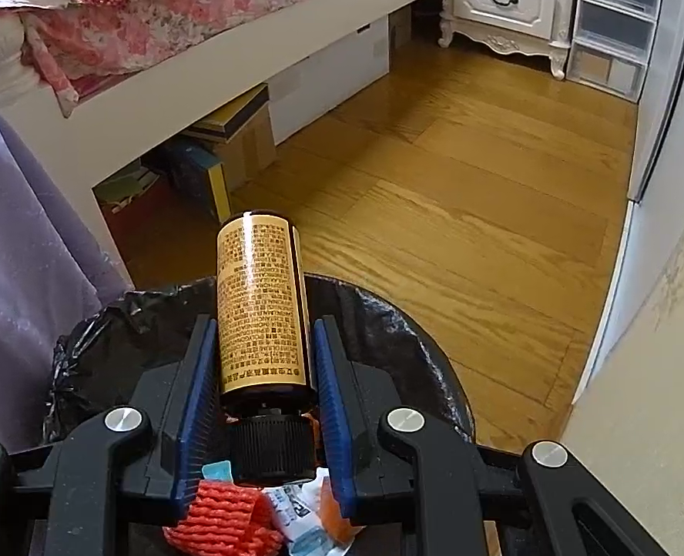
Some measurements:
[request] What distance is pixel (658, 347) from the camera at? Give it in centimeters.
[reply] Roughly 38.2 cm.
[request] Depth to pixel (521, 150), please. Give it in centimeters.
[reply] The depth is 126.9 cm.
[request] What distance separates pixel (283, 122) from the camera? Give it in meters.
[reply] Roughly 1.239 m from the viewpoint.
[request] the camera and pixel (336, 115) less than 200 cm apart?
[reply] Yes.
